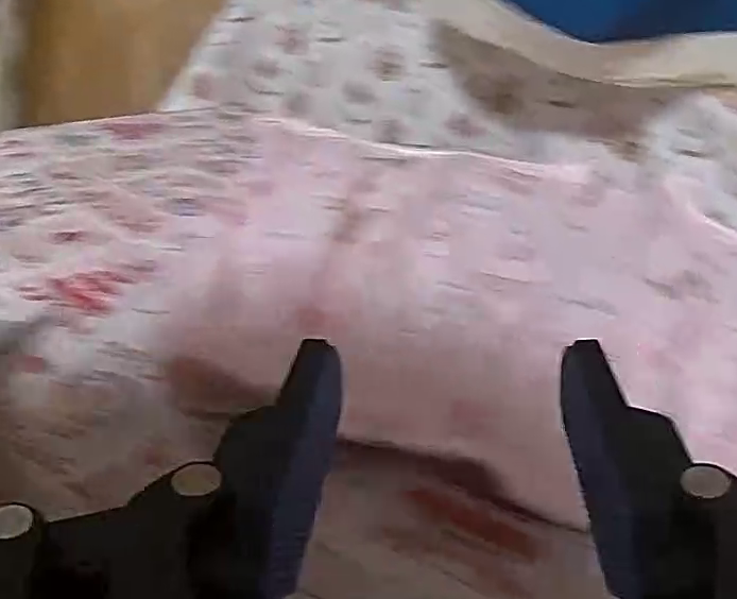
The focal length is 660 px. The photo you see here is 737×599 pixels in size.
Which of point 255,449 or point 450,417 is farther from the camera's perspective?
point 450,417

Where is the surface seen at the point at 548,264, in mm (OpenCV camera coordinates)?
(99, -18, 352)

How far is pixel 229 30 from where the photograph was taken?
68.5 centimetres

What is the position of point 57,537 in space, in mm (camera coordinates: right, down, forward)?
(-42, 34, 78)

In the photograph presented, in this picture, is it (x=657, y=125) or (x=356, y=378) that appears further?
(x=657, y=125)

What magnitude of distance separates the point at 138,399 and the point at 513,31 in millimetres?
414

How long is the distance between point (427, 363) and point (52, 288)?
15.4 centimetres

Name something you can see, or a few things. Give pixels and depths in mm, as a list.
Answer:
- pants (504,311): 294 mm

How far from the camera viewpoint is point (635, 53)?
18.11 inches

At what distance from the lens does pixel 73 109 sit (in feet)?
4.017

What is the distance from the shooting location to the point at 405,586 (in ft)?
0.527

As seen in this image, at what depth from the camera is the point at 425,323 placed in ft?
0.896

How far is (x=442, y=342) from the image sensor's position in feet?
0.852

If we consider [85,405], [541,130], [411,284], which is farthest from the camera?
[541,130]

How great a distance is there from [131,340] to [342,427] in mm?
85

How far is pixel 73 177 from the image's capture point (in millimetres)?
351

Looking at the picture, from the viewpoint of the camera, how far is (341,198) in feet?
1.281

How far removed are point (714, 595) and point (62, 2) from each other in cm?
144.7
